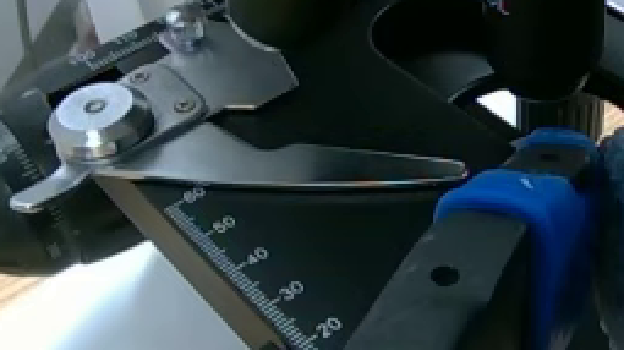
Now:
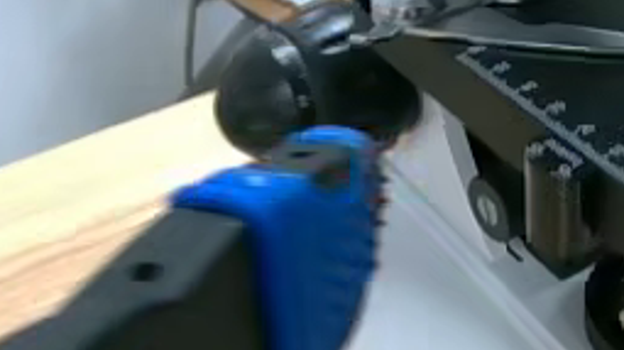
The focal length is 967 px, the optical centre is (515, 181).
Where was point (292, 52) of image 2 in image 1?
[9, 146]
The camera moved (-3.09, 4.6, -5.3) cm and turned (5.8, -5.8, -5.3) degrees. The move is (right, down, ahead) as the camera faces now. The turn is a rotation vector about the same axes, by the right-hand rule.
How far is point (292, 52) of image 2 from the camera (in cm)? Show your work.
Same point in image 1: (9, 146)
Lens distortion: small
Corrected for the turn = (9, 146) rotated by (-5.8, 5.8, 5.3) degrees = (129, 203)
Disparity in x = 129 - 292 = -163 px
Pixels from centre = 129 - 515 = -386 px
Depth = (focal length · move right - pixels from centre · move ahead) / disparity = (967 · (-3.09) - (-386) · (-5.3)) / (-163) = (-2988.03 - 2045.8) / (-163) = -5033.83 / (-163) = 30.9 cm
